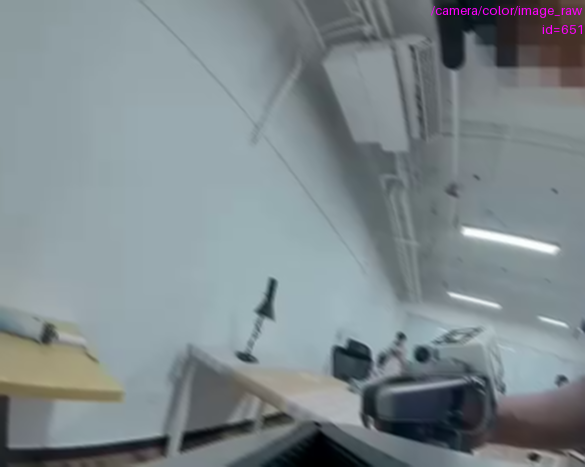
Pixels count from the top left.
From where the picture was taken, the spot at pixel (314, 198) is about 236 cm away.
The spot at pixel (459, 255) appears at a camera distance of 502 cm.
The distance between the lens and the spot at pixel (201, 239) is 144 cm.
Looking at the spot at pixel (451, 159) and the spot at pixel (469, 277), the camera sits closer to the spot at pixel (451, 159).
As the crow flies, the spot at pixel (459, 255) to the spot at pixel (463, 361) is 595 cm.
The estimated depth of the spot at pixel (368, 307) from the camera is 408 cm.
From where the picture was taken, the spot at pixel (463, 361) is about 21 cm away.
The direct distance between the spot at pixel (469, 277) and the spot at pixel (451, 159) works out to 390 cm.
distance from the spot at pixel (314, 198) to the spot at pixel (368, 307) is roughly 258 cm
